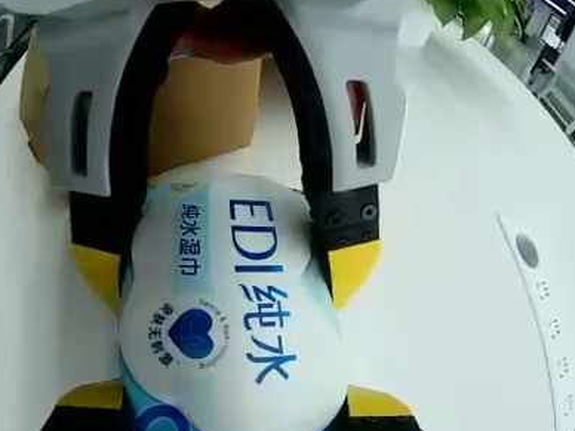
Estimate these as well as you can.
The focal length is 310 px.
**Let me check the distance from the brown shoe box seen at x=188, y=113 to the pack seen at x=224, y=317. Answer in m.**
Best guess: 0.145 metres.

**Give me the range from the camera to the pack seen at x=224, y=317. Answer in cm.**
About 9.2 centimetres from the camera.

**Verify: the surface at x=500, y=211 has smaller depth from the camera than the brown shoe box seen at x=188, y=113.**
Nope.

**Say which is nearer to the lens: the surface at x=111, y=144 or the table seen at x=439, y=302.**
The surface at x=111, y=144 is closer to the camera.

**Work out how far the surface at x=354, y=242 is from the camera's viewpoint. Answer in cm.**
I'd estimate 10.7 centimetres.

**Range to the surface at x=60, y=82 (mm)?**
Around 66 millimetres.

